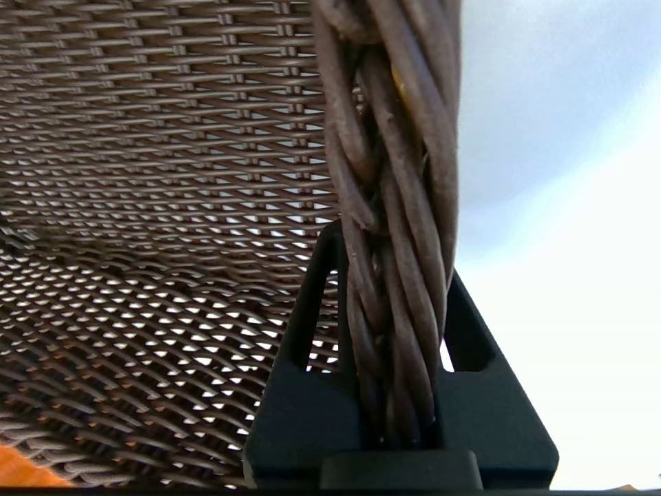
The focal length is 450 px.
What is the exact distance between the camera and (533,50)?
0.23 m

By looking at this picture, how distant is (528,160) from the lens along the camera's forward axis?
10.42 inches

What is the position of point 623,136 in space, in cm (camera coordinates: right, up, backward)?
(16.4, 6.2, -25.5)

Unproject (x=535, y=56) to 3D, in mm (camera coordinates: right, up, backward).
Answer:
(106, 99, -233)

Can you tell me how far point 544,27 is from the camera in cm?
22.6

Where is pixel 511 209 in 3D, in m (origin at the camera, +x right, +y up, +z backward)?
(0.113, 0.024, -0.284)

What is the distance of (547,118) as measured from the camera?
0.25 meters

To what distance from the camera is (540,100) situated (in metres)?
0.24

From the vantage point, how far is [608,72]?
237 mm

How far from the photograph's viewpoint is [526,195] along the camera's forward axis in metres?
0.28

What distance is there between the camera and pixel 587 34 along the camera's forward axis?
0.23 metres

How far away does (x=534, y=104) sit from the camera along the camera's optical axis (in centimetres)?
24.6
